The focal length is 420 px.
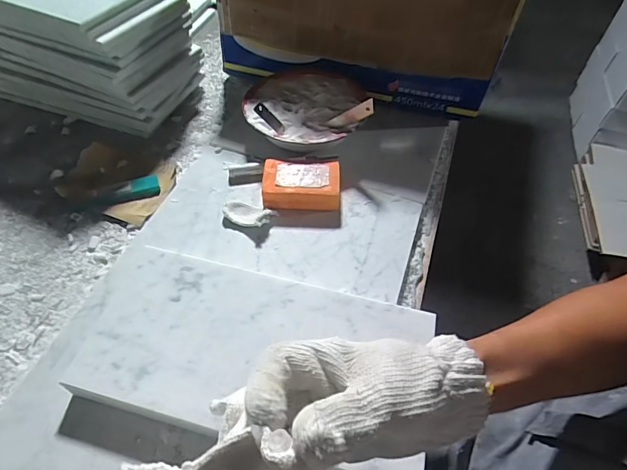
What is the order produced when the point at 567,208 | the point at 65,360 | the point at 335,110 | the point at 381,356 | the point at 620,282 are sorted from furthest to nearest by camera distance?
the point at 567,208 → the point at 335,110 → the point at 65,360 → the point at 620,282 → the point at 381,356

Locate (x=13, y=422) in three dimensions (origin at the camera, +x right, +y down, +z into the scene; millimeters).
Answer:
(-259, 163, 354)

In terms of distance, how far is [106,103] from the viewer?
582 millimetres

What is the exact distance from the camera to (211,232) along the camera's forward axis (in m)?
0.491

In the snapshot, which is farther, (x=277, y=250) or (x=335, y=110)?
(x=335, y=110)

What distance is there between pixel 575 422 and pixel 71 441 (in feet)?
1.386

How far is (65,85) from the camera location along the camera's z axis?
0.595 meters

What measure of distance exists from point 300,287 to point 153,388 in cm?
15.8

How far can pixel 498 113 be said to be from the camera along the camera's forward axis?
73.10 inches

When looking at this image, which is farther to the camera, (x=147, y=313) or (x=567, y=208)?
(x=567, y=208)

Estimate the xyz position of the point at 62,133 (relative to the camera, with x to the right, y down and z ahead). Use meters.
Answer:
(-0.378, -0.153, 0.618)

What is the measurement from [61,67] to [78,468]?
0.504 metres

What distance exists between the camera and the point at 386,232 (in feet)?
1.628

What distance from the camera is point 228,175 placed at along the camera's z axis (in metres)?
0.536

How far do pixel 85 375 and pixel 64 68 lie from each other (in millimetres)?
438

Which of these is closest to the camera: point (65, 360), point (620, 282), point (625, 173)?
point (620, 282)

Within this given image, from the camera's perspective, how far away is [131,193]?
1.737ft

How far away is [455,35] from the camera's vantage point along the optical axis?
22.08 inches

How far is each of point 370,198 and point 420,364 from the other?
31.7 cm

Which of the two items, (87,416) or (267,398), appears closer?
(267,398)

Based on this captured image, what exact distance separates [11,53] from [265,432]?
2.234 feet

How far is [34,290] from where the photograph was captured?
448 mm

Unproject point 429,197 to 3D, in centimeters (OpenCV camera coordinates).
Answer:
(15.0, -4.9, 55.0)
